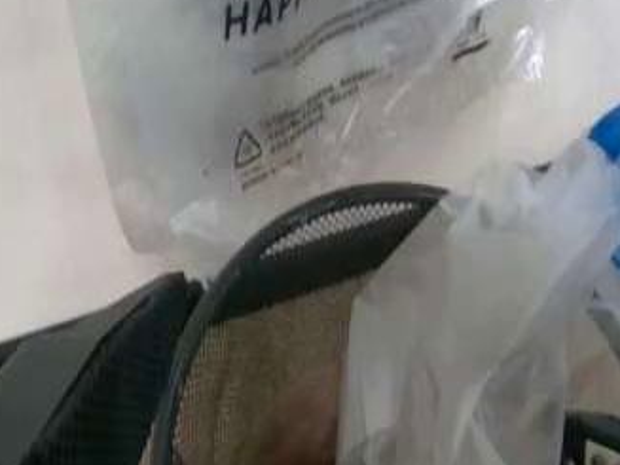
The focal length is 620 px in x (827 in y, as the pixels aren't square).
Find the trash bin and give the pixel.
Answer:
[296, 241]

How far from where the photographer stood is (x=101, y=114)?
0.345 meters

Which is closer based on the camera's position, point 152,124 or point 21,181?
point 152,124

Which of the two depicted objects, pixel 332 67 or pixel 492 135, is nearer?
pixel 332 67

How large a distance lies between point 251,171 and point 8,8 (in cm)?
15.8

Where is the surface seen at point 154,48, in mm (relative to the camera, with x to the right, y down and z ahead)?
(-78, -70, 332)

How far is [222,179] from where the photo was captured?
377 millimetres

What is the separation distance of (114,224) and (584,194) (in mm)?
365

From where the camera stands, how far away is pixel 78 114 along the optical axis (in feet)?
1.457

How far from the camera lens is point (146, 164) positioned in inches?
14.16

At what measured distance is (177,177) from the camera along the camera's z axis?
0.365 meters

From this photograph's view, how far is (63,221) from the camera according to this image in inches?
19.44

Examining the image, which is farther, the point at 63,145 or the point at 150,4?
the point at 63,145

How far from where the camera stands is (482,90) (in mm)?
483

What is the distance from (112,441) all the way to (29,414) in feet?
0.050

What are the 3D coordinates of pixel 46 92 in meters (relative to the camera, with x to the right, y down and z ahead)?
(-0.169, -0.067, 0.428)

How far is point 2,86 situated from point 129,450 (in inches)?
14.47

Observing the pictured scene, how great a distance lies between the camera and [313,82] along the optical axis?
393 mm
